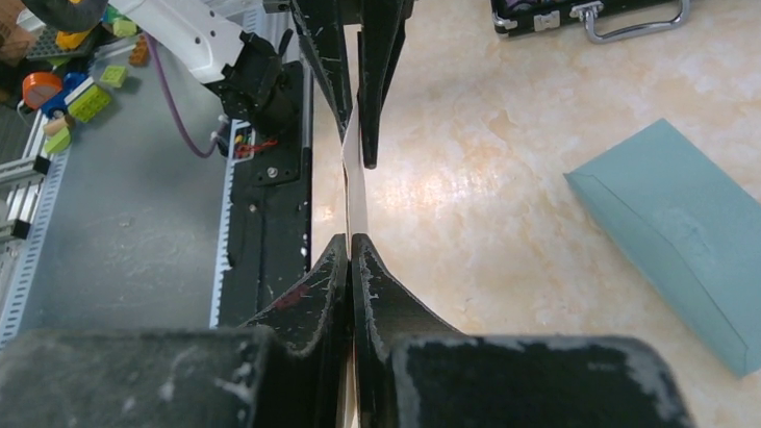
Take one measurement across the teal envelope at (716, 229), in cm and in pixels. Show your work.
Actual size ≈ 12.1 cm
Edges: (654, 286), (752, 197)
Size in pixels = √((752 - 654)² + (286 - 197)²) = 132 px
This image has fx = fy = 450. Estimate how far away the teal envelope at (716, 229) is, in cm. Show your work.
Depth = focal length · actual size / size in pixels = 450 · 12.1 / 132 = 41.2 cm
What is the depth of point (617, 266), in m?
0.422
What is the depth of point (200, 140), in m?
0.684
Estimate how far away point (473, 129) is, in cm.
53.5
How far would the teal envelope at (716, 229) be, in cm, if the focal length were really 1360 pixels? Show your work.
Depth = focal length · actual size / size in pixels = 1360 · 12.1 / 132 = 124.7 cm
